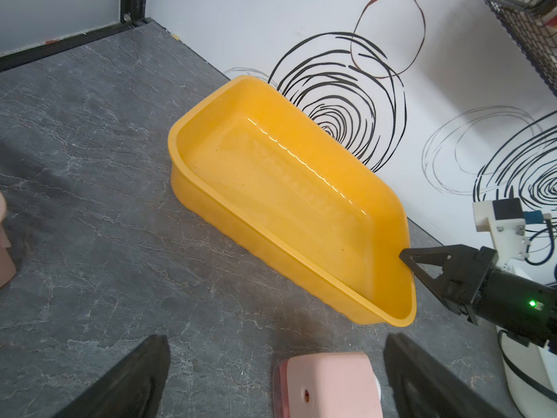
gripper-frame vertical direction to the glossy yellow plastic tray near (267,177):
down
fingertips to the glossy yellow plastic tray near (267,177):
29 centimeters
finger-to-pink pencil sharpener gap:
12 centimeters
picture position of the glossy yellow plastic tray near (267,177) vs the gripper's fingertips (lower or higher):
higher
